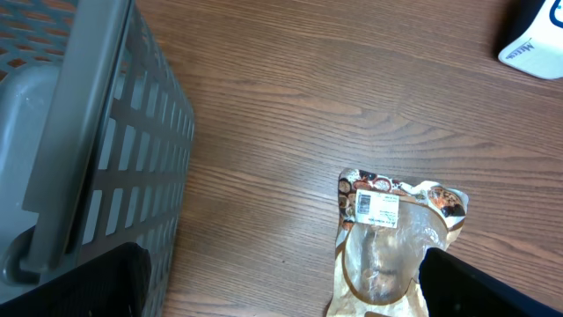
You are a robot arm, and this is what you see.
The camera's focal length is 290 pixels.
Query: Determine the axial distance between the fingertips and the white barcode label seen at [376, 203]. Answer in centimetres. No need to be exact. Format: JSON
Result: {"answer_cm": 21}
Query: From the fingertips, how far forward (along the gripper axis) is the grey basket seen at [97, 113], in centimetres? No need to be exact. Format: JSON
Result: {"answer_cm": 3}
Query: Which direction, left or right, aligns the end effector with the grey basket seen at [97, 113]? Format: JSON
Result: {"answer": "left"}
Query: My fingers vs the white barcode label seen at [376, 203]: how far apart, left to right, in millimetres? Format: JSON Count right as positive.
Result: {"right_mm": 111}
